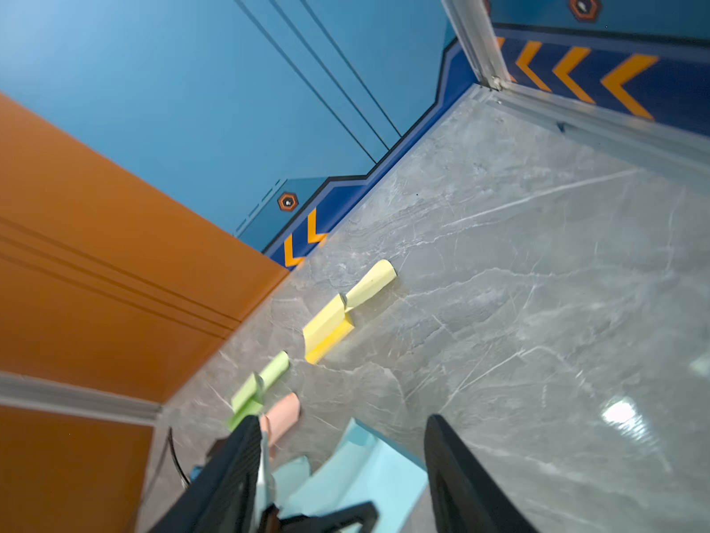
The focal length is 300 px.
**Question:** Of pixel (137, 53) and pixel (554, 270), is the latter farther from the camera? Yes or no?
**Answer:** no

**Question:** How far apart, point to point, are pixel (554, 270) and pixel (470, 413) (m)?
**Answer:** 0.181

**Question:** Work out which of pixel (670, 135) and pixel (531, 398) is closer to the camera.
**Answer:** pixel (531, 398)

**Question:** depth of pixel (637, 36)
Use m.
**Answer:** 0.332

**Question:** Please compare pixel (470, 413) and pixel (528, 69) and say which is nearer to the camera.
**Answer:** pixel (470, 413)

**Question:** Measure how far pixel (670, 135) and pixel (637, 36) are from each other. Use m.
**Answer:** 0.126

